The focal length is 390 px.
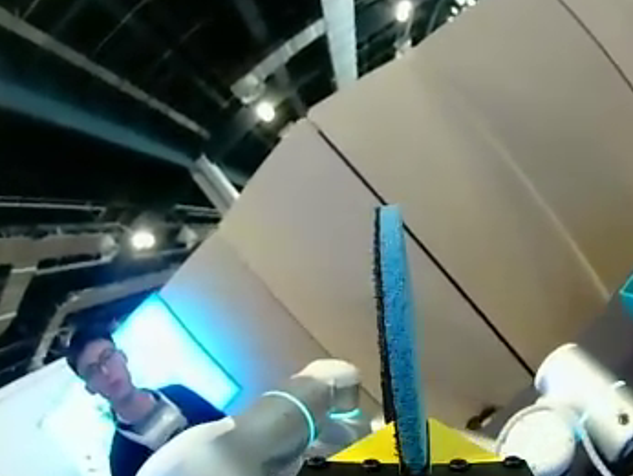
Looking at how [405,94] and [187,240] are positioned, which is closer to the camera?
[405,94]

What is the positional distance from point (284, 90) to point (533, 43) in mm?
4950

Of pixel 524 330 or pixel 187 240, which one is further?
pixel 187 240

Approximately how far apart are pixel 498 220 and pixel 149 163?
17.759 ft

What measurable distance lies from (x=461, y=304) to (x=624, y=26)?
1679mm

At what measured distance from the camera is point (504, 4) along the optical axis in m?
1.52

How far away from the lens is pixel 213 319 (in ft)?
6.58

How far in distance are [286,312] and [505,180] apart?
1.31 m

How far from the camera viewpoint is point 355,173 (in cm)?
162.4

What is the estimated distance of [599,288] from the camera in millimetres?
1657

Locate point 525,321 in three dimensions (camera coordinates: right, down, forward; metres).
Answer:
(0.976, 0.387, 1.586)

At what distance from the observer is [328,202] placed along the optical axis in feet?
5.63

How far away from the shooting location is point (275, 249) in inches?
75.37

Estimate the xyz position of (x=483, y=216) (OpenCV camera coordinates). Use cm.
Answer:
(75.9, -10.7, 164.3)

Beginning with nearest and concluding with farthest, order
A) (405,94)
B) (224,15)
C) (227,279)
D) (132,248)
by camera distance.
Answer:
(405,94) < (227,279) < (224,15) < (132,248)

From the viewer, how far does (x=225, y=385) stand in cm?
176.4

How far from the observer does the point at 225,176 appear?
6469mm

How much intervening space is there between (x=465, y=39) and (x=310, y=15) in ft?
13.65

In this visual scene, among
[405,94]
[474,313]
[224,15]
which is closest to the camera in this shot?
[474,313]

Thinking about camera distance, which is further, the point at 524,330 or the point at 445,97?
the point at 445,97

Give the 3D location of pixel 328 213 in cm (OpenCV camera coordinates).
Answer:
(5.2, -11.0, 173.1)

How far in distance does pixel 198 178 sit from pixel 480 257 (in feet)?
17.65

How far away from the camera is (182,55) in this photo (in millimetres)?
4845
